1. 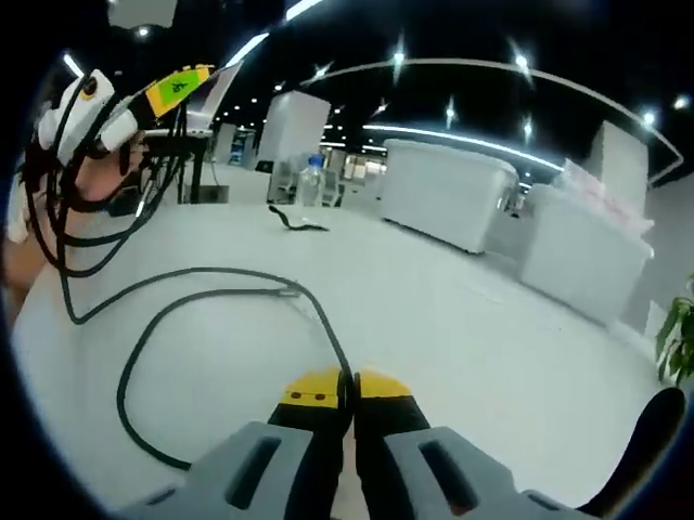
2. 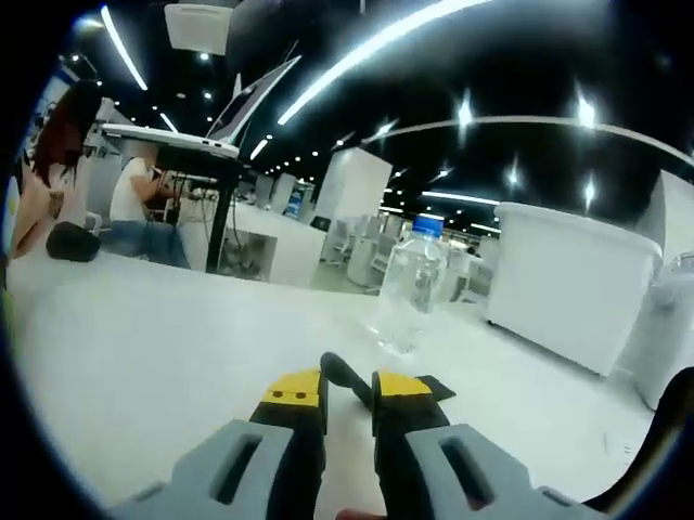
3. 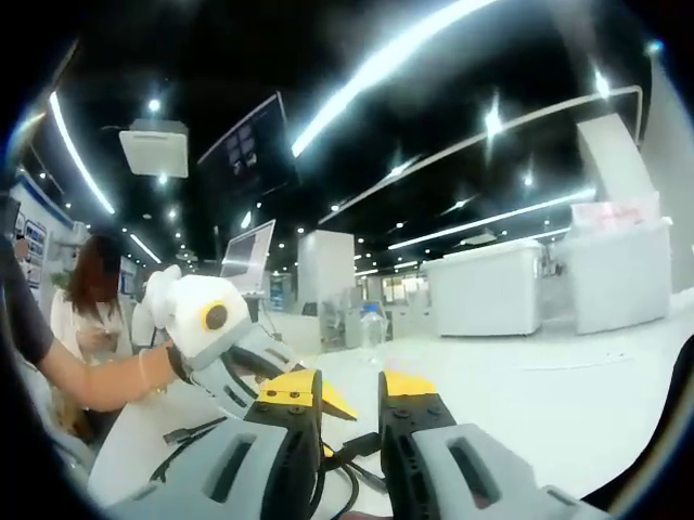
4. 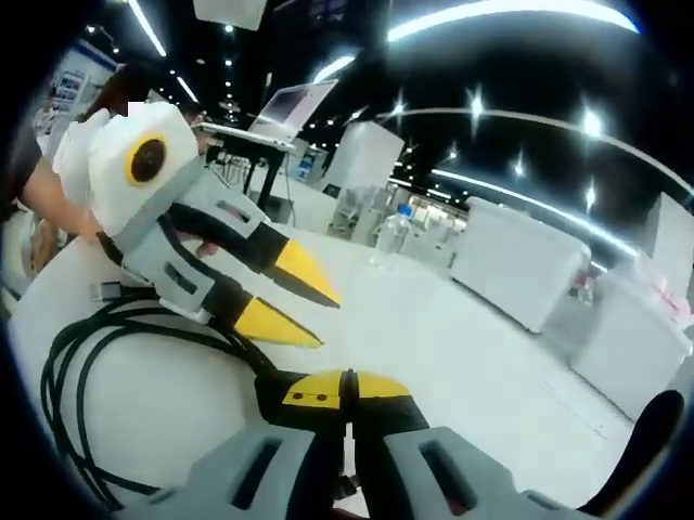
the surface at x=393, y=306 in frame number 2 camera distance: 9.4 inches
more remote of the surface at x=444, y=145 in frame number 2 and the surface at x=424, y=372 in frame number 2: the surface at x=444, y=145 in frame number 2
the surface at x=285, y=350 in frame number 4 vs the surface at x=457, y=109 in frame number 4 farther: the surface at x=457, y=109 in frame number 4
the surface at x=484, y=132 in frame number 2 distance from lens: 104.4 inches
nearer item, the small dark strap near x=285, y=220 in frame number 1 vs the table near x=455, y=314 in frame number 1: the table
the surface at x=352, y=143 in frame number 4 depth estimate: 173.9 inches
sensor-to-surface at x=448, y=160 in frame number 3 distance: 121.7 inches
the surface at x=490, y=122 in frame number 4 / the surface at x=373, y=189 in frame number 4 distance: 97.2 inches
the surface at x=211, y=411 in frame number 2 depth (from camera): 3.3 inches
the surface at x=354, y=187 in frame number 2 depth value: 173.9 inches
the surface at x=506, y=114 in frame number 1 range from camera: 100.8 inches
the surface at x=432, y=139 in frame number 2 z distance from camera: 136.8 inches
